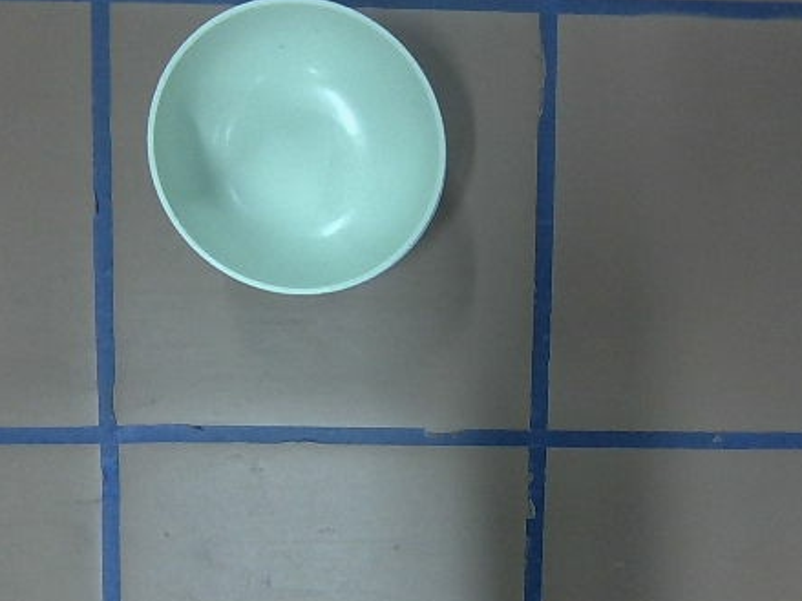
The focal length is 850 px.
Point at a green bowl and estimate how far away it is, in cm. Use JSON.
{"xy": [296, 132], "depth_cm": 45.2}
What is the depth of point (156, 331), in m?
0.472
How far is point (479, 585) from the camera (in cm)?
49.0
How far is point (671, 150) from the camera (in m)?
0.469
